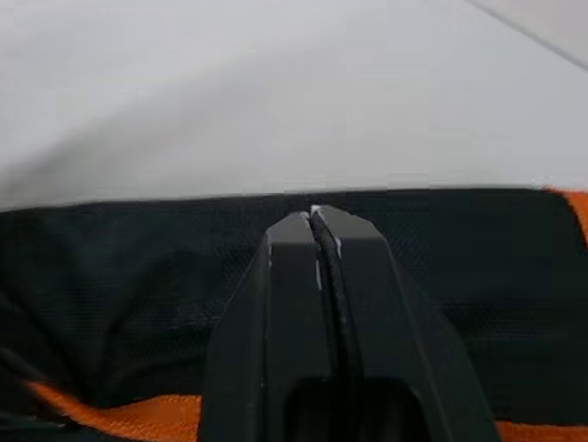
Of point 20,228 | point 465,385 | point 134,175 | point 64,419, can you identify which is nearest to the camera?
point 465,385

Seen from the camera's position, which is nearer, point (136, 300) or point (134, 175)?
point (136, 300)

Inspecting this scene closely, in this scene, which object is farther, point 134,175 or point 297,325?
point 134,175

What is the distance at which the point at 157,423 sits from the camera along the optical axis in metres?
0.108

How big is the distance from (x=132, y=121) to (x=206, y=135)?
31 mm

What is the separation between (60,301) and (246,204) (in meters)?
0.053

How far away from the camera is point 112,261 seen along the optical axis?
0.420ft

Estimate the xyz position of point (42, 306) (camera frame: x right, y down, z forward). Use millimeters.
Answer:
(-62, 21, 124)

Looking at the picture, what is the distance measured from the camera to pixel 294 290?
0.220 ft

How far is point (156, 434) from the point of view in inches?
4.22

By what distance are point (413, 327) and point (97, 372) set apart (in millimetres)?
82

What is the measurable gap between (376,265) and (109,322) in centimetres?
7.5

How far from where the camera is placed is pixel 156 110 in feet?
0.648

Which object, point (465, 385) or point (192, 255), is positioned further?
point (192, 255)

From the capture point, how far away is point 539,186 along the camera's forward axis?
16.2cm

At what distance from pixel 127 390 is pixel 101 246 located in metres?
0.037

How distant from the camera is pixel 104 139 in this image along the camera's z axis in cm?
18.8

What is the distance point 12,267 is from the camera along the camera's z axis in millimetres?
132

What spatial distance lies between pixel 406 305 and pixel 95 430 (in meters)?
0.078

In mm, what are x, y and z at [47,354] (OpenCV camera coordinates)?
(-55, 30, 114)

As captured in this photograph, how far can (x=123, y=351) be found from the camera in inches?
4.66

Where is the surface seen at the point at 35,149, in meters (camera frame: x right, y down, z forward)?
(-0.095, -0.026, 0.184)

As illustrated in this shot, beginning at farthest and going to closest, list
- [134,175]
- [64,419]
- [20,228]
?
[134,175] → [20,228] → [64,419]
